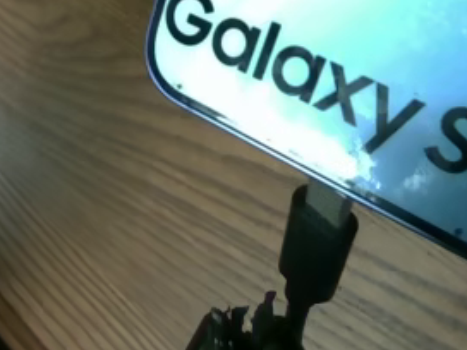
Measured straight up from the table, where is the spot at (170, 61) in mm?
Its height is 201 mm.
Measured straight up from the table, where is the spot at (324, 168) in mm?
Its height is 196 mm.
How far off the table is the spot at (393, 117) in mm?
It's 198 mm up.
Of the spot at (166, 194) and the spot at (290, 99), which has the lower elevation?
The spot at (166, 194) is lower.
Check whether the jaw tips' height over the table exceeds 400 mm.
No
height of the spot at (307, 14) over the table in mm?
Its height is 203 mm.
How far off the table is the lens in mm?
The camera is at 272 mm.
